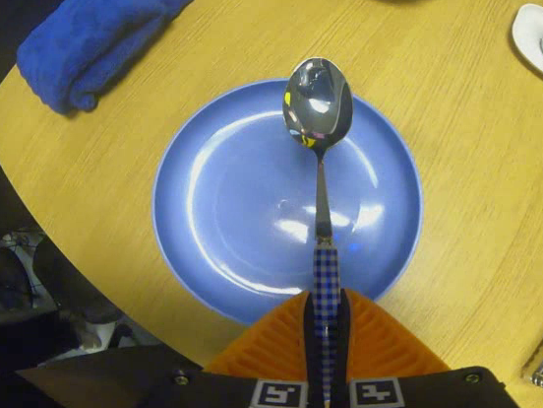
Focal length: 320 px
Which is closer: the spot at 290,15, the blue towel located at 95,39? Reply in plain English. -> In this photo, of the spot at 290,15 and the blue towel located at 95,39, the one closer to the camera is the blue towel located at 95,39.
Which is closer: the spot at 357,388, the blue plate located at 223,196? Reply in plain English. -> In this photo, of the spot at 357,388 and the blue plate located at 223,196, the one closer to the camera is the spot at 357,388.
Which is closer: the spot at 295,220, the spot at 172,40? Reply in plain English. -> In this photo, of the spot at 295,220 and the spot at 172,40, the one closer to the camera is the spot at 295,220.
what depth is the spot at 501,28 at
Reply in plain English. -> The range from the camera to the spot at 501,28 is 223mm.
